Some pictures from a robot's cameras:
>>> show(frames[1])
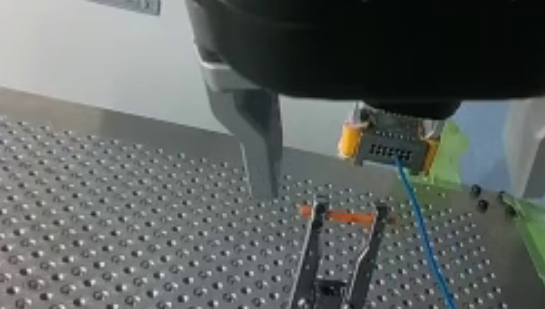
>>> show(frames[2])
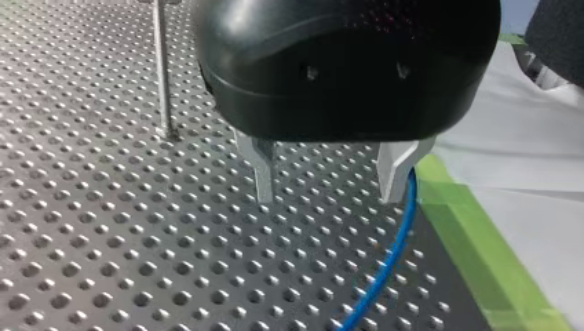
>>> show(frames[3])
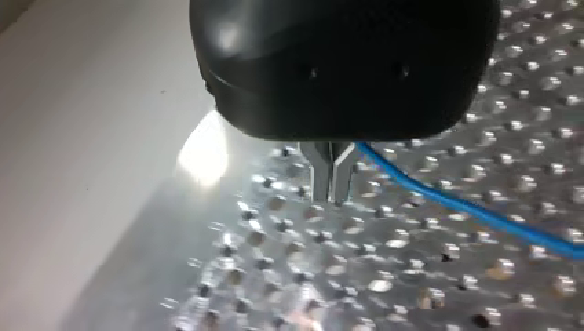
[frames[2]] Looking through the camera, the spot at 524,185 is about 14 inches away.
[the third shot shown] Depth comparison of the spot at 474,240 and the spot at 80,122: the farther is the spot at 80,122.
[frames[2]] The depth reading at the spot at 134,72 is 16 inches.
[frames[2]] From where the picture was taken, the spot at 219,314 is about 9 inches away.
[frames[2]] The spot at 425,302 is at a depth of 10 inches.
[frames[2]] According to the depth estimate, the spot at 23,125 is 13 inches from the camera.
